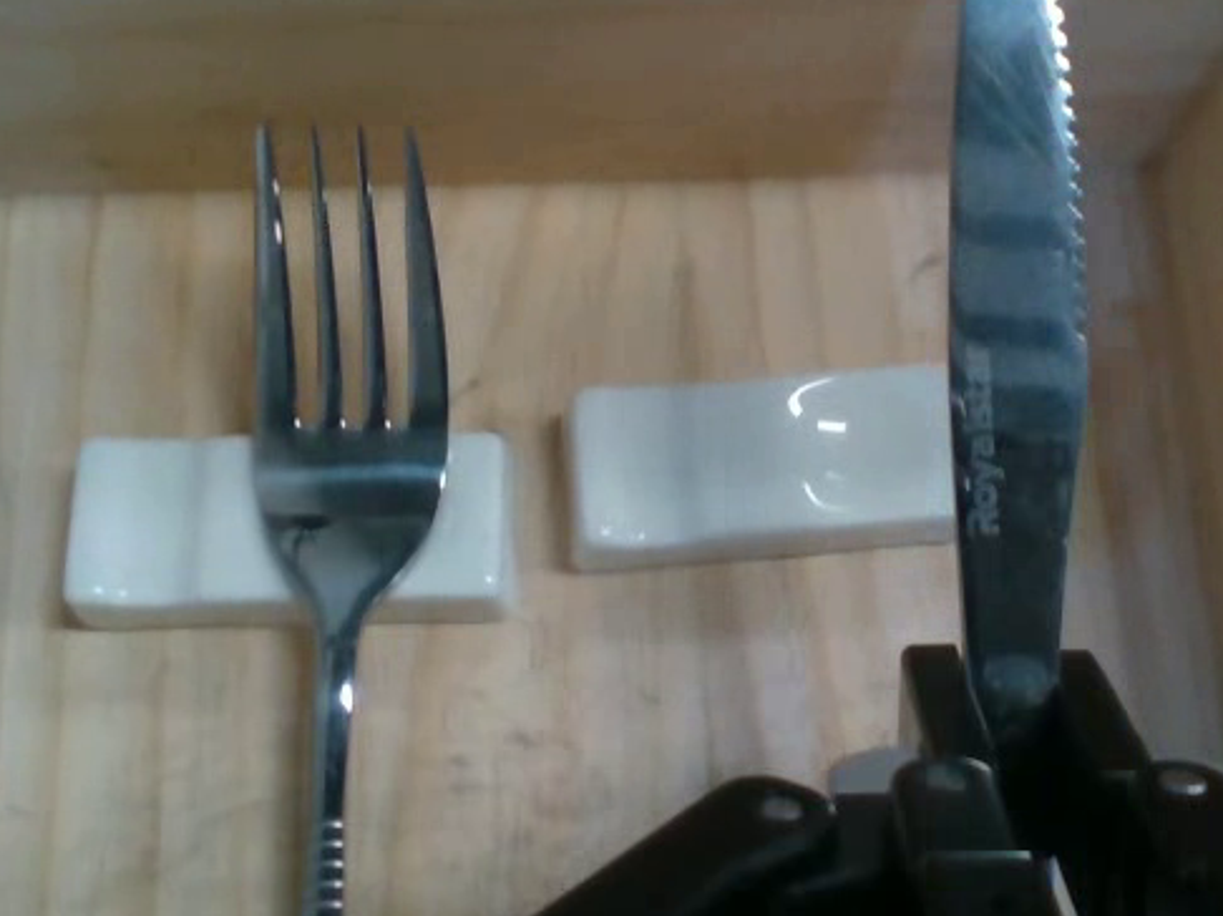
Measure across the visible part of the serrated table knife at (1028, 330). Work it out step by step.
Real size ~ 1.5 cm
Opposite edges: (949, 330), (1085, 330)
Apparent size = 1085 - 949 = 136 px
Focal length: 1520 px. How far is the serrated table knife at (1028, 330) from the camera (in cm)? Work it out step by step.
Depth = focal length * real size / apparent size = 1520 * 1.5 / 136 = 16.8 cm
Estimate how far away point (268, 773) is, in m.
0.28
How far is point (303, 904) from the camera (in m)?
0.26
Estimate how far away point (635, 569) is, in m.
0.29
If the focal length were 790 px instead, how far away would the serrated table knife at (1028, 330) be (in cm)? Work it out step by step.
Depth = focal length * real size / apparent size = 790 * 1.5 / 136 = 8.7 cm
